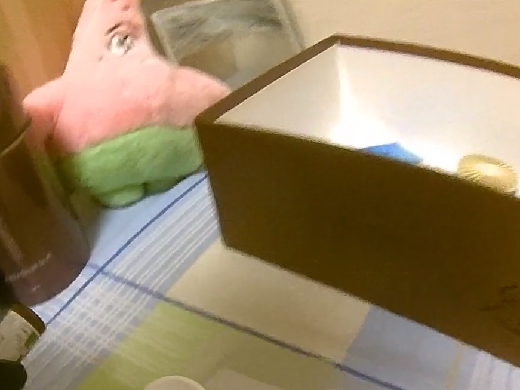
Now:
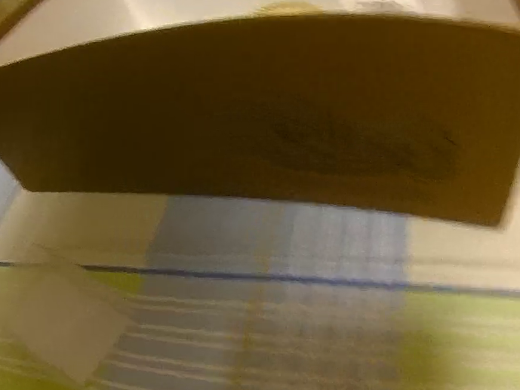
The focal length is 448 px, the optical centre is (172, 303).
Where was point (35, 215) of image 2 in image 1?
[231, 274]
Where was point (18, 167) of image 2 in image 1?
[235, 223]
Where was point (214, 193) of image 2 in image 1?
[412, 317]
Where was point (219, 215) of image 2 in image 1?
[412, 339]
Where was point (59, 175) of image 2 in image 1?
[271, 246]
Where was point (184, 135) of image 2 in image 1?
[420, 263]
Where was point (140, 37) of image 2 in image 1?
[436, 173]
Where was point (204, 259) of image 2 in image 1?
[395, 374]
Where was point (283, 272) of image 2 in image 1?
out of view
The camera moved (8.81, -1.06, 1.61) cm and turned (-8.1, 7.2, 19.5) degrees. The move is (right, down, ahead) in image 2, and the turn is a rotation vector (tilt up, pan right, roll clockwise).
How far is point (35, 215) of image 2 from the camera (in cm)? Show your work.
Match in image 1: (231, 274)
Lens distortion: too large to triangulate
Estimated depth ≈ 32.4 cm
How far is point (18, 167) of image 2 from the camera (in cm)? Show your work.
Match in image 1: (235, 223)
Lens distortion: too large to triangulate
Estimated depth ≈ 31.0 cm
